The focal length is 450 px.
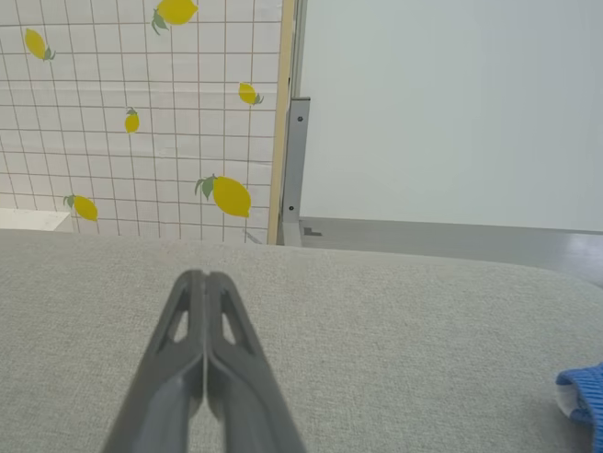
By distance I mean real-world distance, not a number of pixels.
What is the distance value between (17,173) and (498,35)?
3.440 ft

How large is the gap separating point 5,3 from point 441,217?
105.9cm

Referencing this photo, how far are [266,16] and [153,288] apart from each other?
2.036 feet

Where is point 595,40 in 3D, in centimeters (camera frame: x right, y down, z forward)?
(55.9, -36.1, 103.5)

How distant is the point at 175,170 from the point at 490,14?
689mm

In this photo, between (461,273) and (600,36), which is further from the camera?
(600,36)

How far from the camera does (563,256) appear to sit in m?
1.260

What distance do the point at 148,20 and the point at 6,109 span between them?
0.363 metres

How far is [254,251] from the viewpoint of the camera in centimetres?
45.3

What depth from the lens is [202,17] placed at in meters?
0.810

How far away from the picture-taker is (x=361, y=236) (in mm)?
1214

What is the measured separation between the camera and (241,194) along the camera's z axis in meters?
0.964

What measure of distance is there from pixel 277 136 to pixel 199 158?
0.538 feet

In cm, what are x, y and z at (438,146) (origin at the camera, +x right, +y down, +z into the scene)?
(29.3, -17.5, 111.7)

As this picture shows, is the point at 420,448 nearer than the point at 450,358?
Yes

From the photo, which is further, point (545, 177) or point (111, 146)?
point (545, 177)

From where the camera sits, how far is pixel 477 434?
0.284 m

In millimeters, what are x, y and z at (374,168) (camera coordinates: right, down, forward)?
(162, -132, 1133)

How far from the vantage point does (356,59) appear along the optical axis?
40.13 inches

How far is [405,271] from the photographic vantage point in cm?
45.1

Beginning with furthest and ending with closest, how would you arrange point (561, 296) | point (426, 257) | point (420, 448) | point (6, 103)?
point (6, 103) > point (426, 257) > point (561, 296) > point (420, 448)

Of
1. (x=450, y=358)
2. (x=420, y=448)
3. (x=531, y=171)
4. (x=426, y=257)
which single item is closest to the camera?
(x=420, y=448)

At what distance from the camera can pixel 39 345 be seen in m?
0.287
